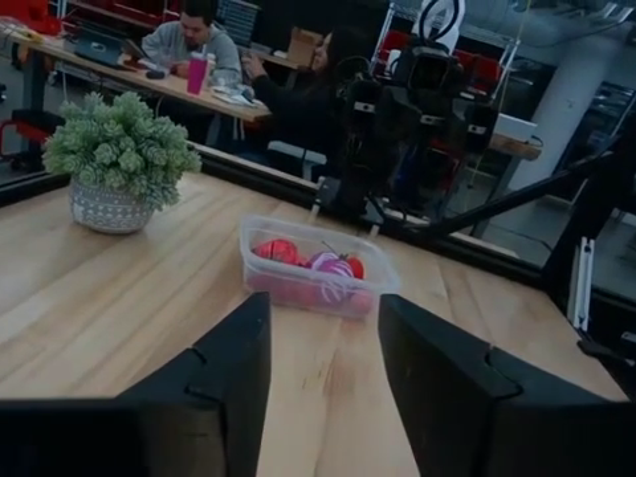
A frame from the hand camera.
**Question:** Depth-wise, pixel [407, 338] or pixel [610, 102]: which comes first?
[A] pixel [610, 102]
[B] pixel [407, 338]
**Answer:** B

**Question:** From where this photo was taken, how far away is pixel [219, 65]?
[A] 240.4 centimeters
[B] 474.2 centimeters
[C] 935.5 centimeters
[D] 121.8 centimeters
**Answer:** A

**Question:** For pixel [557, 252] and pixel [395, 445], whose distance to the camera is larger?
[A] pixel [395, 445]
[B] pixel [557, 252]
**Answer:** B

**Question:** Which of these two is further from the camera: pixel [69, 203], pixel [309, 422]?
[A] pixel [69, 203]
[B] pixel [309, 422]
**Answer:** A

